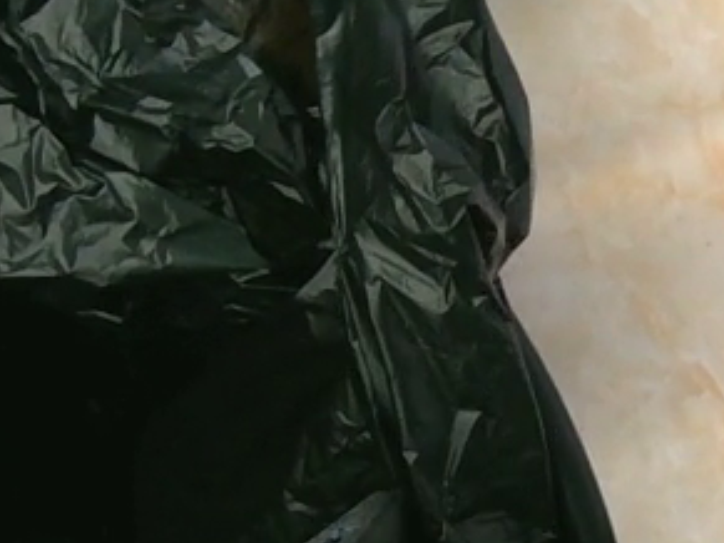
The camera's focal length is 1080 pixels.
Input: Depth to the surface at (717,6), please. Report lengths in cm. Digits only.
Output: 45.3
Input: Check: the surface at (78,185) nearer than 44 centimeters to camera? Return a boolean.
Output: True
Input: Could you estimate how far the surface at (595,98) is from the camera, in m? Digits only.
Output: 0.444
